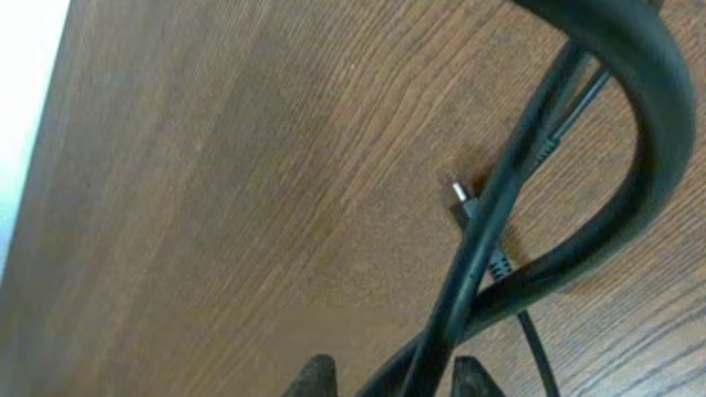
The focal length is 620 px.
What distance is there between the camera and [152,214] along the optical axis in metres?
0.449

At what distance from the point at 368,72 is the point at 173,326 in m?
0.276

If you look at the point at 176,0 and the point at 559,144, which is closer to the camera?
the point at 559,144

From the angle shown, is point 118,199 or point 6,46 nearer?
point 6,46

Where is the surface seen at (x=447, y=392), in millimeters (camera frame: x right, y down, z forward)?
(52, 105, 338)

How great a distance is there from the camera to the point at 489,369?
0.317 metres

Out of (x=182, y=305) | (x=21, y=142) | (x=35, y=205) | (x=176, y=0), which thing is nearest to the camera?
(x=176, y=0)

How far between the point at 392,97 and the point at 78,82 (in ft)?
0.879

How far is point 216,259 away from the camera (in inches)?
16.59

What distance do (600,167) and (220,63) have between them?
222 millimetres

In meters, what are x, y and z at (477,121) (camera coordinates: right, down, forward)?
(0.057, -0.035, 0.275)

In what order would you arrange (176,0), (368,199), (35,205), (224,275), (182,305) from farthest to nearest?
(35,205) → (182,305) → (224,275) → (176,0) → (368,199)

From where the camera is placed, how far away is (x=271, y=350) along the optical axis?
41.7cm

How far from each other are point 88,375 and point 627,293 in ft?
1.656

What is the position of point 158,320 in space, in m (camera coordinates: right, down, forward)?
(-0.149, 0.093, 0.489)

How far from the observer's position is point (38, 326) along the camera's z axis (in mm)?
619

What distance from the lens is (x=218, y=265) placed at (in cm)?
42.1

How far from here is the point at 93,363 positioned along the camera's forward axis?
22.70 inches

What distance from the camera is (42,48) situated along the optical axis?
1.470 ft

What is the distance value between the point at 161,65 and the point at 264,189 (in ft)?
0.346

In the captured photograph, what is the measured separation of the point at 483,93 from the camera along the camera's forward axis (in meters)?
0.269

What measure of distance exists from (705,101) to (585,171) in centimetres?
5.4

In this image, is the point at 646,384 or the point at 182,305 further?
the point at 182,305
